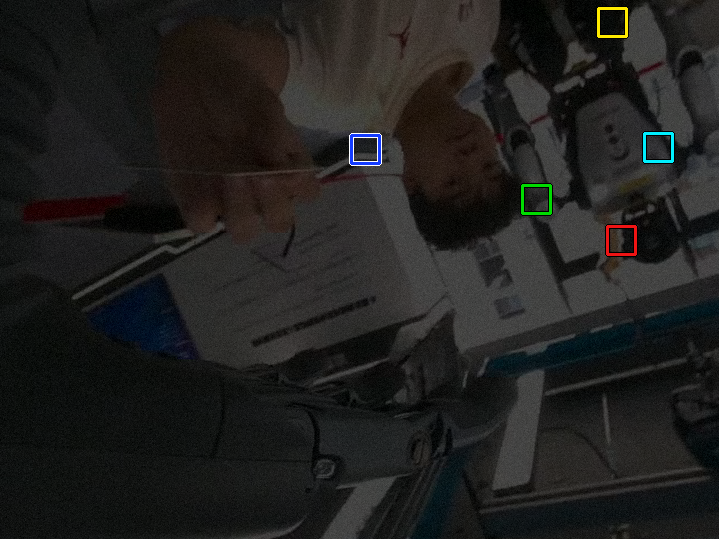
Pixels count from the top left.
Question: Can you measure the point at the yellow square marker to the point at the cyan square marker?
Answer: around 0.48 m

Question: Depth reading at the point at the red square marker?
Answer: around 1.74 m

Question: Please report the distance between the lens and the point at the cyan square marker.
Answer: around 1.59 m

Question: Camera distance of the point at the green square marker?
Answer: around 1.78 m

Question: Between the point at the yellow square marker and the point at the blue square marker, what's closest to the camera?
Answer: the point at the yellow square marker

